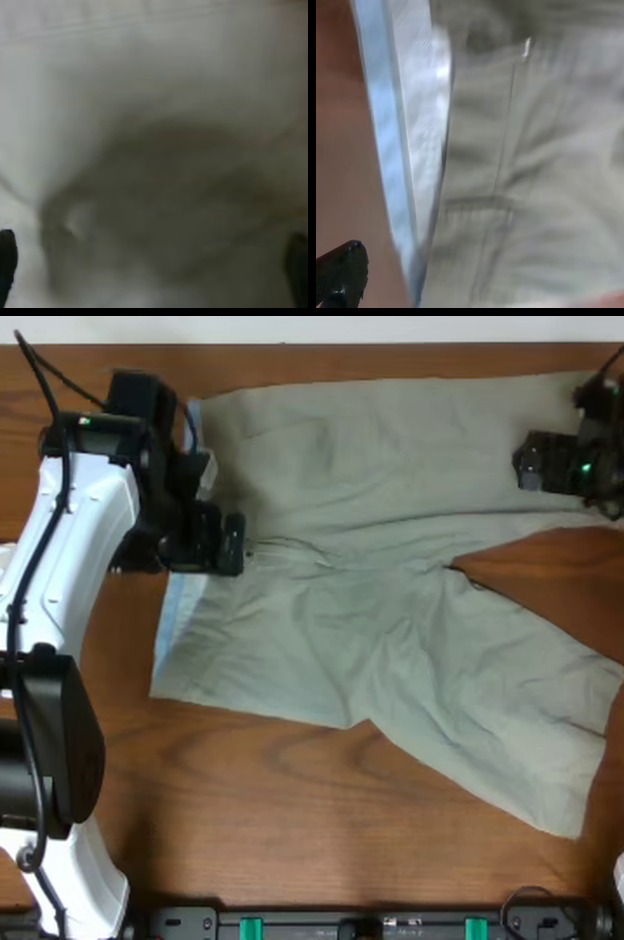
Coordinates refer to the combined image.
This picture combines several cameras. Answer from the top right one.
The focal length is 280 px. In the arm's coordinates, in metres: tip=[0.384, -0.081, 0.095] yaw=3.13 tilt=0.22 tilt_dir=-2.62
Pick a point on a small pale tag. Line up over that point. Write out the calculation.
Small pale tag: pixel (527, 47)
Where the gripper would land: (464, 152)
Gap right in the picture ≈ 0.041 m
Gap up in the picture ≈ 0.068 m
Picture right, in the arm's axes = (cos(yaw), sin(yaw)) = (cos(3.13), sin(3.13)) = (-1.000, 0.012)
Picture up, in the arm's axes = (-sin(yaw), cos(yaw)) = (-0.012, -1.000)
Move = gap right × picture right + gap up × picture up = 0.041 × (-1.000, 0.012) + 0.068 × (-0.012, -1.000) = (-0.042, -0.068) m
New position = tip + move = (0.384, -0.081) + (-0.042, -0.068) = (0.342, -0.149) m
Length of the move = √((-0.042)² + (-0.068)²) = 0.080 m
Already lined up (within 0.02 m)? 0.080 ≥ 0.02, so no
